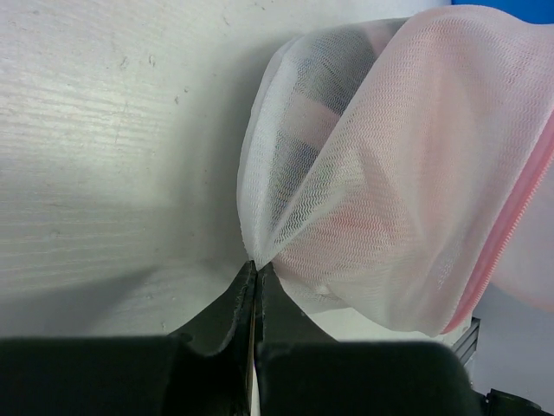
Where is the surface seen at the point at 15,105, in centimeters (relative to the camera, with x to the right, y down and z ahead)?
(-8.6, -3.4, 10.7)

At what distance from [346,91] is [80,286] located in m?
0.13

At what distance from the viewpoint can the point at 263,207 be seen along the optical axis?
0.433ft

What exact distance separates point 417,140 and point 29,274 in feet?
0.48

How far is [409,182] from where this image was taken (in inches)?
5.06

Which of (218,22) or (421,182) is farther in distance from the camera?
(218,22)

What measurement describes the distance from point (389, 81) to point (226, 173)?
0.297 ft

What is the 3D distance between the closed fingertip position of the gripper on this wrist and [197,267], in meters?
0.04

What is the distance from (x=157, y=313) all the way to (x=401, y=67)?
0.14 m

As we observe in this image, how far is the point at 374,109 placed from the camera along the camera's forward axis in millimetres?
119

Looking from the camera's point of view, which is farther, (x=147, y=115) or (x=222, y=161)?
(x=222, y=161)

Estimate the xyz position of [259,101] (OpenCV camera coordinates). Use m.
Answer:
(-0.009, -0.044, 0.135)

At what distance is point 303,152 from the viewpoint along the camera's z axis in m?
0.13

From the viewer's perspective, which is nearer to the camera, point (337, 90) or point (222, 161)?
point (337, 90)

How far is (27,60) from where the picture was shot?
10.8 cm

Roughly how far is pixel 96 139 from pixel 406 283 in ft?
0.44

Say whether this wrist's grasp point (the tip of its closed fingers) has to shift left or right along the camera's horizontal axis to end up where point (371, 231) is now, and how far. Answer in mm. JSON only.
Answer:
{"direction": "right", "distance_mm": 43}

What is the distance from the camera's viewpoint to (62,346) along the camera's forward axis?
0.108ft

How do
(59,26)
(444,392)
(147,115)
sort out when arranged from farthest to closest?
(147,115) > (59,26) > (444,392)

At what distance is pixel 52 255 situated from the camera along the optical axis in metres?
0.12

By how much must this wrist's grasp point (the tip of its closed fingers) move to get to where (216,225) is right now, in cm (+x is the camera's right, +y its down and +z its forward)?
(-2.6, -1.7, 2.5)

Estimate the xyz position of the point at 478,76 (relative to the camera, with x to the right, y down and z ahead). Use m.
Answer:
(0.072, -0.049, 0.123)

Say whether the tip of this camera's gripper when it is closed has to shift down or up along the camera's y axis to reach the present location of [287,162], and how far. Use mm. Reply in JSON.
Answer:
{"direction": "up", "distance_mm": 43}

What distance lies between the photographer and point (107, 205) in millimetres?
132

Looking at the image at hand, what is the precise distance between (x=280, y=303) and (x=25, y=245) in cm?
8.9

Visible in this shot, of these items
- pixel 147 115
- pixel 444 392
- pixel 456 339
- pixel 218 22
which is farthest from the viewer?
pixel 456 339

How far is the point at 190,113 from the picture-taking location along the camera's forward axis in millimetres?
154
